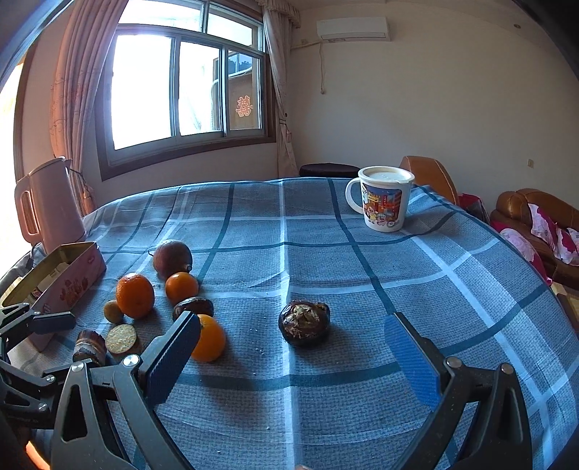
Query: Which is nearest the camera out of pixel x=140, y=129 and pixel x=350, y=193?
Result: pixel x=350, y=193
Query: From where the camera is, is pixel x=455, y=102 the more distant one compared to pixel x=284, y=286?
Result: yep
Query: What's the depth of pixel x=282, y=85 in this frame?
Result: 1.857 meters
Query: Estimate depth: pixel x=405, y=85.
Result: 1.579 meters
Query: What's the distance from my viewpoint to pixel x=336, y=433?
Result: 0.102 meters
